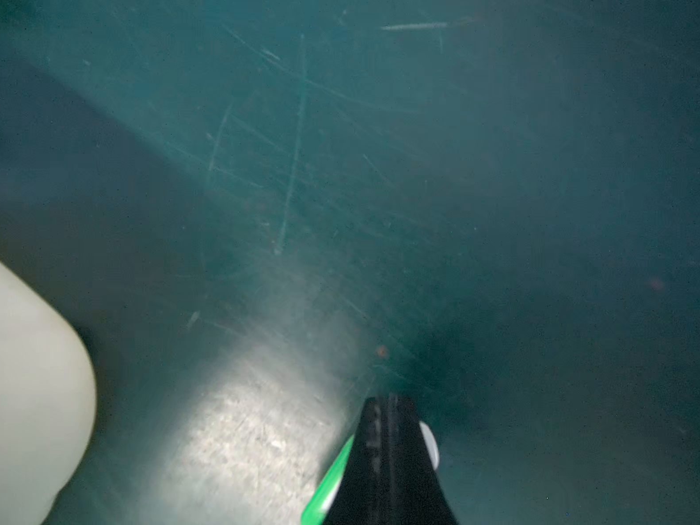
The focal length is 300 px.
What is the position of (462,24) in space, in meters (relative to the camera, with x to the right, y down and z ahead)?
(0.044, -0.087, 0.110)

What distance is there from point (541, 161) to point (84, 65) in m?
0.193

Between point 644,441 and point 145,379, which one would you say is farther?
point 145,379

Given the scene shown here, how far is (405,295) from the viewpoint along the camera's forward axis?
11.2 centimetres

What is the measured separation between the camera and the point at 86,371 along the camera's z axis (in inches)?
4.77

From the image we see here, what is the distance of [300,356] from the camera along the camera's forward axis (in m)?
0.118

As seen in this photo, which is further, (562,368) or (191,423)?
(191,423)

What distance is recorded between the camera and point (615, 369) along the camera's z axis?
10.0cm

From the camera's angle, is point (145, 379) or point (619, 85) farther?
point (145, 379)

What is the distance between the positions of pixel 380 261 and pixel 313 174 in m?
0.042

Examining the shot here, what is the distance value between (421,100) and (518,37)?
0.043 metres

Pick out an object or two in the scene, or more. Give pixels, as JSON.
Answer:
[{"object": "green-tagged key", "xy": [330, 489]}]

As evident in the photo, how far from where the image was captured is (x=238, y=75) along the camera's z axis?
12.4cm

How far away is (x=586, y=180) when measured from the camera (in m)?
0.103

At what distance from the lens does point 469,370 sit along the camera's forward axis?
0.108 m

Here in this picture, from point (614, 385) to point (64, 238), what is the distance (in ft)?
0.728

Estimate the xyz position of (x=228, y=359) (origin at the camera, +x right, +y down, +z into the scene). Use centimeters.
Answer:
(-4.7, 3.5, 12.2)

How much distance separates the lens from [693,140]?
0.318 feet
